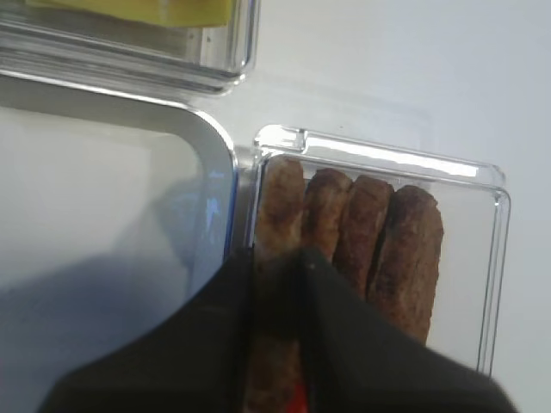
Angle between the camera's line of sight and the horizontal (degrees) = 68
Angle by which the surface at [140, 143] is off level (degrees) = 1
